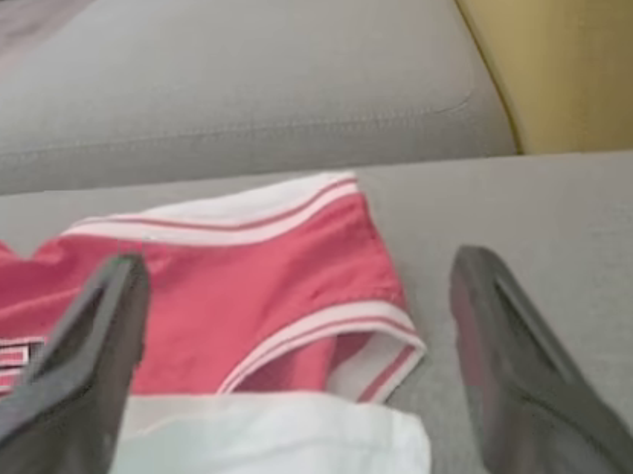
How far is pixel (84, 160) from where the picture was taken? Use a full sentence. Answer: The range from the camera to pixel (84, 160) is 66.3 cm.
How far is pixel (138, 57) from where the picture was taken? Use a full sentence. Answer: The range from the camera to pixel (138, 57) is 75.7 cm.
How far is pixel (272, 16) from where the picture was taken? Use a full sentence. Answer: The range from the camera to pixel (272, 16) is 82.9 cm.
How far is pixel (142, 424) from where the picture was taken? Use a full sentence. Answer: The range from the camera to pixel (142, 424) is 24.1 cm.
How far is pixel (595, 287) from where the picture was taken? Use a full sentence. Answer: The range from the camera to pixel (595, 287) is 31.9 cm.
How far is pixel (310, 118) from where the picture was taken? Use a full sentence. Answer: The range from the camera to pixel (310, 118) is 64.9 cm.
